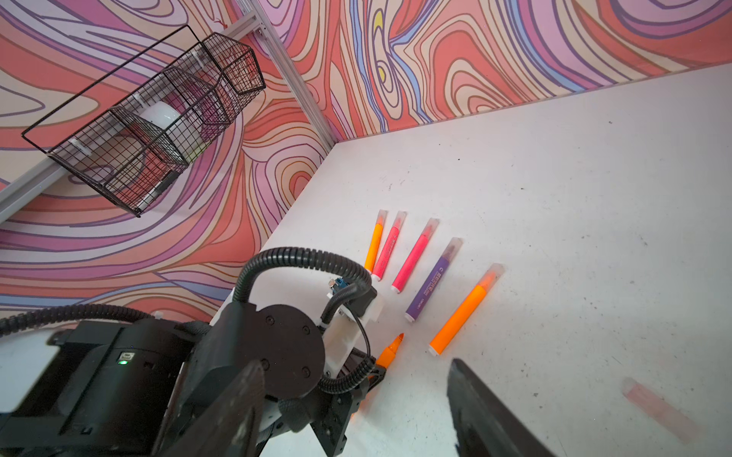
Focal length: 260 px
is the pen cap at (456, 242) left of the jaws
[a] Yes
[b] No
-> [b]
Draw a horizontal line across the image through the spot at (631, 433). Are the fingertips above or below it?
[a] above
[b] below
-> [a]
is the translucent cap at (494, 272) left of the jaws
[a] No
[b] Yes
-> [a]
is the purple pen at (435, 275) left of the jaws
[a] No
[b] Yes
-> [a]
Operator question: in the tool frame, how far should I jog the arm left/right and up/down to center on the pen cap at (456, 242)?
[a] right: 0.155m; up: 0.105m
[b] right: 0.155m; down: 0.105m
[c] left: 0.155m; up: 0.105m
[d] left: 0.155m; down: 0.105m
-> [b]
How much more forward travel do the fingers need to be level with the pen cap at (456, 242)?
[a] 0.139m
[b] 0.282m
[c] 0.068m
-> [b]
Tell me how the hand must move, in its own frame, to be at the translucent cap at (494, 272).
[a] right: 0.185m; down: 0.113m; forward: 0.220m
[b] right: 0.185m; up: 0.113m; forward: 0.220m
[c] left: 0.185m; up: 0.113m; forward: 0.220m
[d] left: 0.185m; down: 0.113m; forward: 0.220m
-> [a]
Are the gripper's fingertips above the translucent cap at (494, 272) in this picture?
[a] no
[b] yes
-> [a]
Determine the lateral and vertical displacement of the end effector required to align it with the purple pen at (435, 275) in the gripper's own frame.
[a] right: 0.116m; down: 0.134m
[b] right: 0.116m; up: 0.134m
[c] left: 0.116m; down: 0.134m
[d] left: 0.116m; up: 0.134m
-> [a]
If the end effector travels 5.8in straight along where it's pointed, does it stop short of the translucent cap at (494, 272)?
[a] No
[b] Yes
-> [b]
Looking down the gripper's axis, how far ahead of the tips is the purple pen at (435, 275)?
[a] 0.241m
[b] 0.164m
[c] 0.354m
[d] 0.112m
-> [a]
